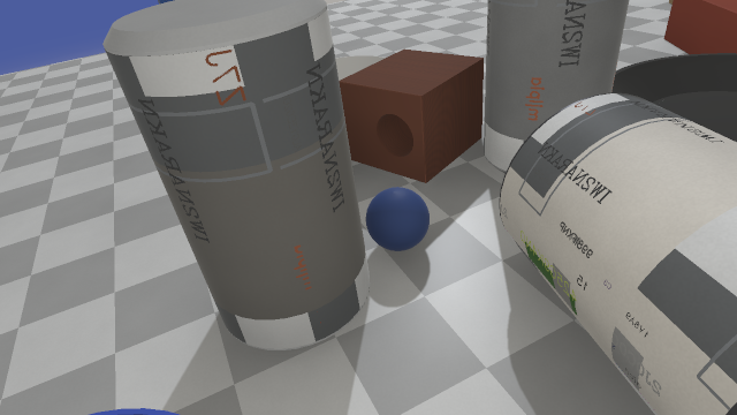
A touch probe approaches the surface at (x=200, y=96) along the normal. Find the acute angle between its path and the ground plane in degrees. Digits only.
0

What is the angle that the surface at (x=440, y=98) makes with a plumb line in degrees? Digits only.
0

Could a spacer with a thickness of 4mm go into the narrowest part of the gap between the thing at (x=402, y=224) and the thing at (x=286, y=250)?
yes

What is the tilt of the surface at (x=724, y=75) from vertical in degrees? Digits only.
55

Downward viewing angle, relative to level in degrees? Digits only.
34

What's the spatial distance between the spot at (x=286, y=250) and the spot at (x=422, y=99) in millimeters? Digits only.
128

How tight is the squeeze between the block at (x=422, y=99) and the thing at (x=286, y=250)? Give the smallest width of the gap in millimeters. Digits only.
74

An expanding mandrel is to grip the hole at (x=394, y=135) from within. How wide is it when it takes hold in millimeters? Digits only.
27

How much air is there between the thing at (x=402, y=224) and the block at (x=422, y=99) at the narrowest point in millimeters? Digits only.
42

